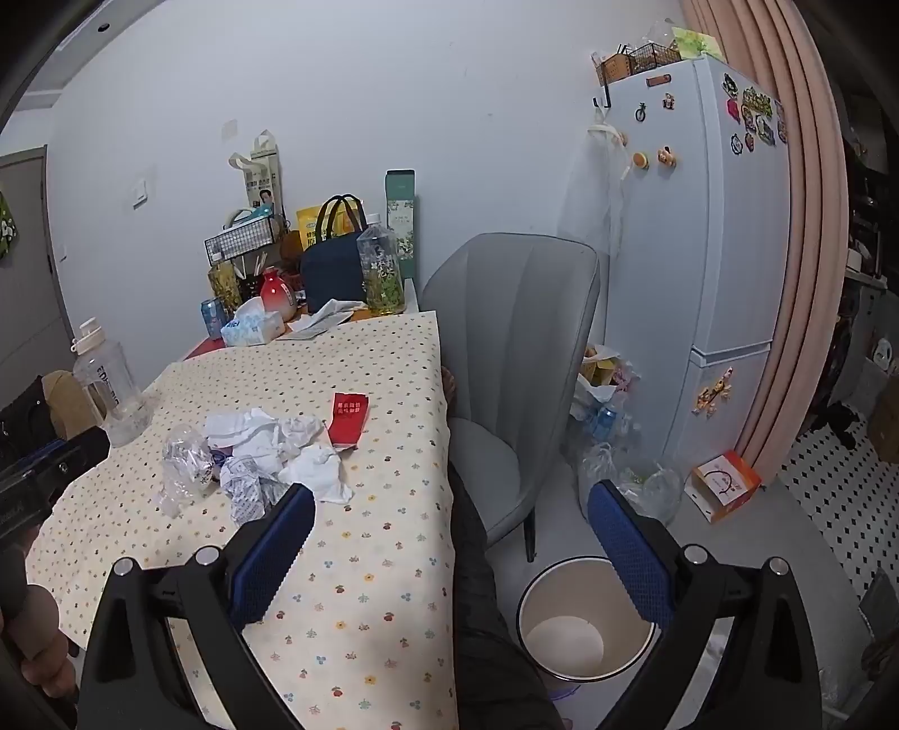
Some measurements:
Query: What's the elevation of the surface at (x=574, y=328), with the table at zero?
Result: About 3.6 centimeters.
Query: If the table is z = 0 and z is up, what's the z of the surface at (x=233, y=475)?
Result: About 5.5 centimeters.
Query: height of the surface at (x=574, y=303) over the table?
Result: About 6.6 centimeters.
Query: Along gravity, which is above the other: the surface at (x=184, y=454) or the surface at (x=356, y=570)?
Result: The surface at (x=184, y=454).
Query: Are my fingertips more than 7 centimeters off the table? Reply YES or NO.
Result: YES.
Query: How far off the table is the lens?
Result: About 24.9 centimeters.
